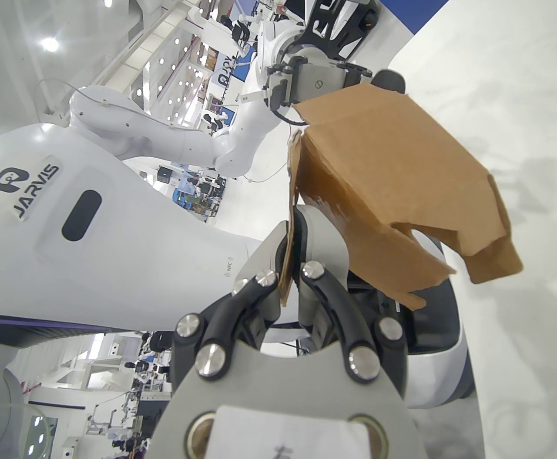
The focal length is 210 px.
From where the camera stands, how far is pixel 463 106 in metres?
0.337

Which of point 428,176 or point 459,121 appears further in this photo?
point 459,121

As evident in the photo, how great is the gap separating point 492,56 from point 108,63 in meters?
6.586

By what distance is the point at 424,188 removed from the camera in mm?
103

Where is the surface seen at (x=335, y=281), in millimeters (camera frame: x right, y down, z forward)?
(19, 23, 82)

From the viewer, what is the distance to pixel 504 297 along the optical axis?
0.778 feet

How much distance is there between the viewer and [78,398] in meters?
4.052

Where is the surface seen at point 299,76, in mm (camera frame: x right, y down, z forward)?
(12, -153, 216)

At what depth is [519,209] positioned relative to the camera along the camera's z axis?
0.805 feet

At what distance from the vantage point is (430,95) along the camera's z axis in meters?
0.397

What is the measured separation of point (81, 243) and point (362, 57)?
259.0 centimetres

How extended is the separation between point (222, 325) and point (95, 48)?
6.315 meters

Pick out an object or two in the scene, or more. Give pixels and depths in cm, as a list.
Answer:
- carton [391,174]: 10.4 cm

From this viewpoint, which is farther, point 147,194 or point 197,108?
point 197,108

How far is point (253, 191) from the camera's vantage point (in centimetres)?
370.2

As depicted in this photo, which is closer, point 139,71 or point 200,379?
point 200,379

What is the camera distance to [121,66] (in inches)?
166.87

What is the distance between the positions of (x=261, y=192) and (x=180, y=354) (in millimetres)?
3348
